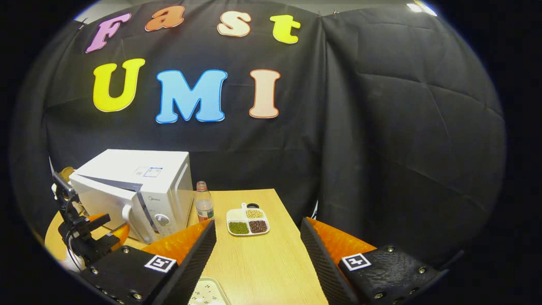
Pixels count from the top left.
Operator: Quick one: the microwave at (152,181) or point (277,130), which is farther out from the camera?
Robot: Point (277,130).
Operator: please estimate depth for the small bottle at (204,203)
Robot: 48.5 cm.
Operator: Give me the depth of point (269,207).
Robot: 72.0 cm.
